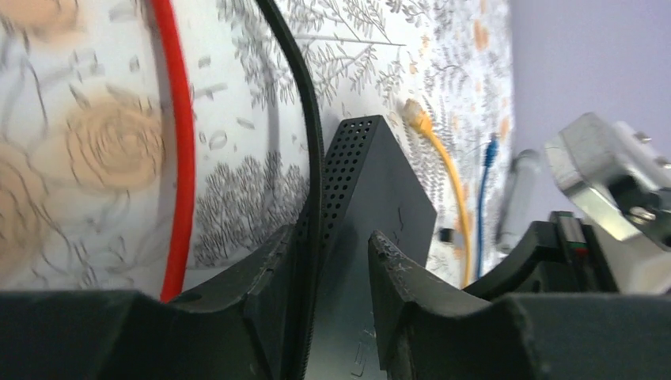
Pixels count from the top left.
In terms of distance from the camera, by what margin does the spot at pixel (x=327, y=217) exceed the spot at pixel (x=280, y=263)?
Approximately 4.3 centimetres
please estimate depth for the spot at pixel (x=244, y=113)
Approximately 13.7 centimetres
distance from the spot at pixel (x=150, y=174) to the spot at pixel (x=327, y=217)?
Approximately 7.0 centimetres
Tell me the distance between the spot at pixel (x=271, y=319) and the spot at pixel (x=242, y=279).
Approximately 1.3 centimetres
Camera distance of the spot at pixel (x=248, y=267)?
Approximately 9.8 centimetres
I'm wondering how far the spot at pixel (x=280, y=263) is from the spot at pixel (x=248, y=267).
Approximately 1.0 centimetres
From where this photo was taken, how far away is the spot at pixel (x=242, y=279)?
Approximately 8.9 centimetres
